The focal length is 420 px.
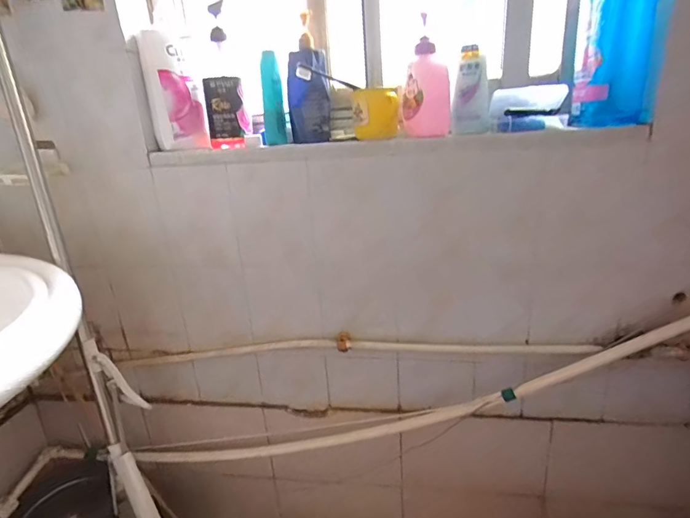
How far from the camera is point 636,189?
2.384 ft

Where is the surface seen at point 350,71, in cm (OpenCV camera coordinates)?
(1.1, -35.1, 78.8)

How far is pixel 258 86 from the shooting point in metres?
0.77

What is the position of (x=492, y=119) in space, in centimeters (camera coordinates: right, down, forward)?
(25.7, -24.4, 73.4)

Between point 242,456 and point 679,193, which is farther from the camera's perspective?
point 242,456

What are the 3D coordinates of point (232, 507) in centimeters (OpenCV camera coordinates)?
(-28.2, 62.2, 105.4)

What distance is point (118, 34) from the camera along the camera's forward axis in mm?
717

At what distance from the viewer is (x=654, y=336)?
752mm

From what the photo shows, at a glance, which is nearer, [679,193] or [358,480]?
[679,193]

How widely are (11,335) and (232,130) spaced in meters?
0.46

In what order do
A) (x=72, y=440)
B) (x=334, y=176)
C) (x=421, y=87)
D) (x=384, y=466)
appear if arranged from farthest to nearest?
(x=72, y=440) > (x=384, y=466) > (x=334, y=176) > (x=421, y=87)

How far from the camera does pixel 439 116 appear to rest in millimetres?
715

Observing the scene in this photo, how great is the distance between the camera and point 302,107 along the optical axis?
29.62 inches

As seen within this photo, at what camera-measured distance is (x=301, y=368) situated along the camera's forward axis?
2.938ft

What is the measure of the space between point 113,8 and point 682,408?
1.25 m

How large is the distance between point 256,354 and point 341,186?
0.41 meters

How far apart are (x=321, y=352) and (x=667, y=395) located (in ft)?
2.21

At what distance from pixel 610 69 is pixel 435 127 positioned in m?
0.29

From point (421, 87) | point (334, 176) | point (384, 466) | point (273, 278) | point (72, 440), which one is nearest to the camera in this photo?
point (421, 87)

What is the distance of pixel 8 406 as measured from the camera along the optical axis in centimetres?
95.7

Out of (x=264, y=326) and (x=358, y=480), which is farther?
(x=358, y=480)

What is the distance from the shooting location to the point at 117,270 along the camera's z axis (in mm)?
867

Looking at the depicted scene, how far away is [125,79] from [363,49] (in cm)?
42.4
